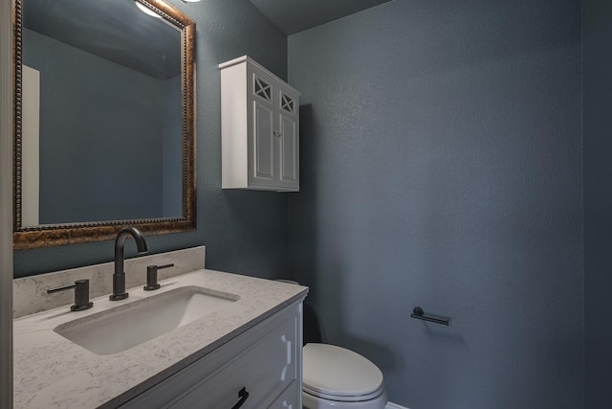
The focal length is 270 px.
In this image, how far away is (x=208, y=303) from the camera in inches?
37.2

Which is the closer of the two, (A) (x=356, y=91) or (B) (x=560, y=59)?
(B) (x=560, y=59)

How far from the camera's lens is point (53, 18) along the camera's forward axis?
83 cm

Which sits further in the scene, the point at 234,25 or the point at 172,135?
the point at 234,25

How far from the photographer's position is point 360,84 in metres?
1.62

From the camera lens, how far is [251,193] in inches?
61.4

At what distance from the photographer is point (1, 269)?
26 cm

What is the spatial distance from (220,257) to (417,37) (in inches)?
61.4

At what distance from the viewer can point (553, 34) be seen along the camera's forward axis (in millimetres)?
1203

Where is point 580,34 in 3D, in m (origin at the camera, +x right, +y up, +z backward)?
(1.16, 0.72, -1.15)

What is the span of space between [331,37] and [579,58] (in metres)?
1.23

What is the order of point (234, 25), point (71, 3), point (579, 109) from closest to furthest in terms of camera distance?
1. point (71, 3)
2. point (579, 109)
3. point (234, 25)

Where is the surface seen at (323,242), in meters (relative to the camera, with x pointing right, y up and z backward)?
(0.11, -0.25, -1.75)

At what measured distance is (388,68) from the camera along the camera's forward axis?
1.54 m

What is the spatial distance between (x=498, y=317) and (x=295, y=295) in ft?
3.56

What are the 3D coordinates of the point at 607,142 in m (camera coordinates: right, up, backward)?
(1.04, 0.21, -0.93)

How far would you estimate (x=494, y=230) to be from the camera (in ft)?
4.30

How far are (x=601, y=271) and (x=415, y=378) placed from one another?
0.99 metres

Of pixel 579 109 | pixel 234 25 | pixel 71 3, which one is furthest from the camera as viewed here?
pixel 234 25

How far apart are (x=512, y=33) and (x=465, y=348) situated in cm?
154

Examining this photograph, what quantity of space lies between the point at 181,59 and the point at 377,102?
1036 millimetres

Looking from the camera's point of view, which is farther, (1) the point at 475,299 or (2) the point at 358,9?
(2) the point at 358,9

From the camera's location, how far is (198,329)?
0.63 meters
